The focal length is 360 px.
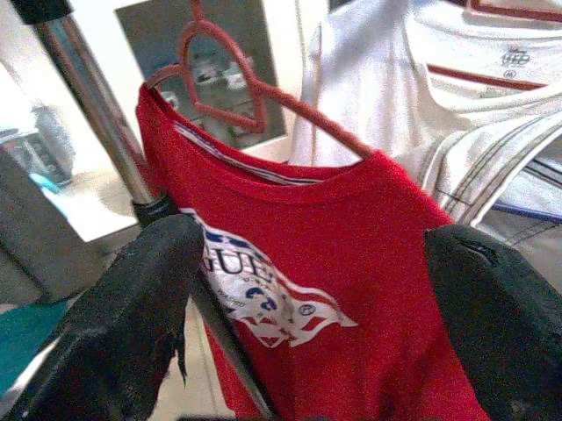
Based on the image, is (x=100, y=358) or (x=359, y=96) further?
(x=359, y=96)

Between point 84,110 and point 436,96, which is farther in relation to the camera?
point 436,96

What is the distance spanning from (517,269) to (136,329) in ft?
0.242

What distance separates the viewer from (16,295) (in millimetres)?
940

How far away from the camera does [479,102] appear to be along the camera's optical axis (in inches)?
13.77

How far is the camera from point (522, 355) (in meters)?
0.063

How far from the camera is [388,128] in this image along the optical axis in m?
0.412

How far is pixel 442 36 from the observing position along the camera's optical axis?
33.8 cm

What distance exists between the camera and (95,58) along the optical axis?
183 mm

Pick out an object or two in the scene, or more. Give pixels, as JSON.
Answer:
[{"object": "red hanger", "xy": [238, 79]}]

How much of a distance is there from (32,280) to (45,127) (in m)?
0.414

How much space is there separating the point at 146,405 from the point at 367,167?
14.9 cm

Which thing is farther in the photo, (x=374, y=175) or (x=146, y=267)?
(x=374, y=175)

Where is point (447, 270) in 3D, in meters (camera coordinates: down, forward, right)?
(0.015, 0.087, 0.039)

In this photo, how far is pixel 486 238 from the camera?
0.266 ft

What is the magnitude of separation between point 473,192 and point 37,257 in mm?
1053

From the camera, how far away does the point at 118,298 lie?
6.3 cm

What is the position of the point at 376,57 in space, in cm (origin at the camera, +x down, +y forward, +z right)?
(-16.2, 37.8, 9.7)
